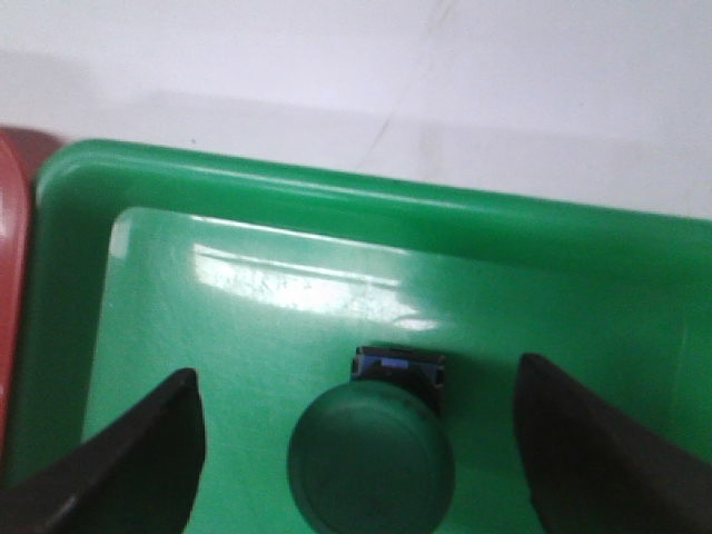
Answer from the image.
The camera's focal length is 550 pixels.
**Estimate the true distance between the spot at pixel 705,66 and the spot at pixel 228,478.**
approximately 8.7 in

**If you stretched a string from the spot at pixel 217,393 straight to the spot at pixel 402,367, how long would it be?**
approximately 3.2 in

**how far apart the spot at pixel 586,350 and the spot at pixel 378,340**
approximately 2.8 in

**I'm trying to figure out if the spot at pixel 705,66 or the spot at pixel 147,296 is closer to the camera. Which?**
the spot at pixel 705,66

